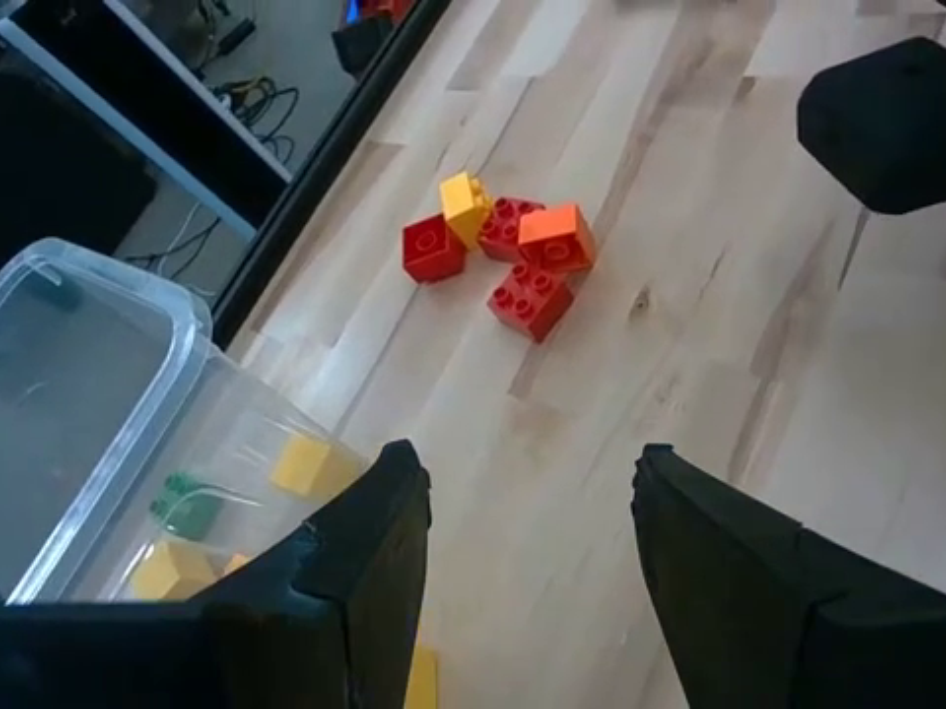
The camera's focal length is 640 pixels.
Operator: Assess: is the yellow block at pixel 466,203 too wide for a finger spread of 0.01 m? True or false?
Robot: true
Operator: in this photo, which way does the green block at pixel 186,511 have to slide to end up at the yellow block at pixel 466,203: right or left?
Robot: right
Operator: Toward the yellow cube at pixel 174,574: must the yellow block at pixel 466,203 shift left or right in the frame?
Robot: left
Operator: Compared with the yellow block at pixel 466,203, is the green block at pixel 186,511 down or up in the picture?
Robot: down
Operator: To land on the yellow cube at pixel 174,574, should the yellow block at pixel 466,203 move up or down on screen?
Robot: down
